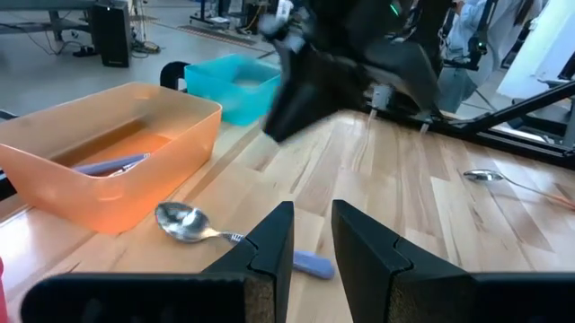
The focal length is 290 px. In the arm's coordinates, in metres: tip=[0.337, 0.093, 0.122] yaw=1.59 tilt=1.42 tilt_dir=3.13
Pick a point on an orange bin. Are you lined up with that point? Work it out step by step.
Orange bin: at (107, 179)
Spot straight below the gripper: below the image
Offset right in the image ≈ -0.133 m
Offset up in the image ≈ 0.091 m
Image right, in the arm's axes = (cos(yaw), sin(yaw)) = (cos(1.59), sin(1.59)) = (-0.019, 1.000)
Image up, in the arm's axes = (-sin(yaw), cos(yaw)) = (-1.000, -0.019)
Move = offset right × image right + offset up × image up = -0.133 × (-0.019, 1.000) + 0.091 × (-1.000, -0.019) = (-0.088, -0.135) m
Target = tip + move = (0.337, 0.093) + (-0.088, -0.135) = (0.249, -0.042) m
Length of the move = √((-0.088)² + (-0.135)²) = 0.161 m
Lined up (within 0.02 m)? 0.161 ≥ 0.02, so no
